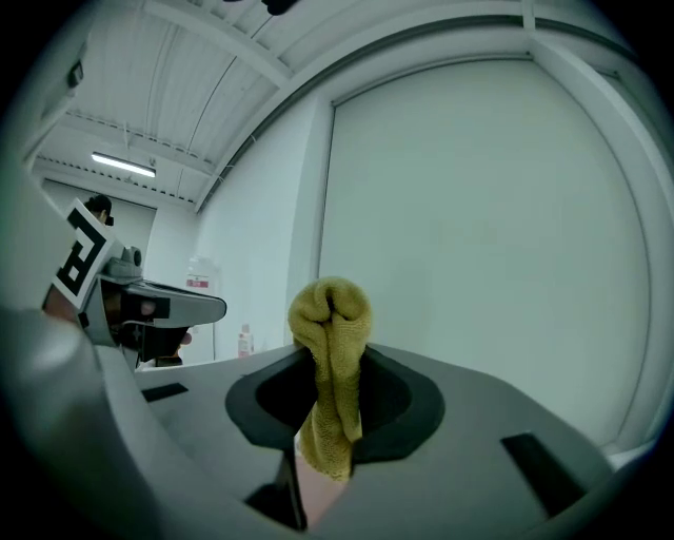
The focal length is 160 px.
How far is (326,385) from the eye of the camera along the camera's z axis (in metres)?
0.08

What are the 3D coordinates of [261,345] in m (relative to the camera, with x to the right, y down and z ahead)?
(-0.385, 0.385, 0.697)

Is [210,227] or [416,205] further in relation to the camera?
[210,227]

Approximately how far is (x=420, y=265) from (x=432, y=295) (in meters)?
0.11

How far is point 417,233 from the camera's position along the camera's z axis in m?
0.53

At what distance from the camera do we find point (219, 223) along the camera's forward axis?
4.842 feet

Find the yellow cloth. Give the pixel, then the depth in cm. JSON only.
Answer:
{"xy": [332, 317], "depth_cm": 9.1}

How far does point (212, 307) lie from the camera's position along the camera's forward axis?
143mm

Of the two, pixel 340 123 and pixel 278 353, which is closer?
pixel 278 353

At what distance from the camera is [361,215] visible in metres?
0.67

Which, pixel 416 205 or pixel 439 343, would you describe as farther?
pixel 416 205

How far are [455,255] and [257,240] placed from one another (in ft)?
3.14

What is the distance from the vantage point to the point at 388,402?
65mm

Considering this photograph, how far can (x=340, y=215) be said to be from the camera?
0.74m

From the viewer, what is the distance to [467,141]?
0.44 metres

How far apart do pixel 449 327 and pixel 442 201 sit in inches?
16.90

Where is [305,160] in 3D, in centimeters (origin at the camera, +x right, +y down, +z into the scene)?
(-17.9, -56.6, 74.7)
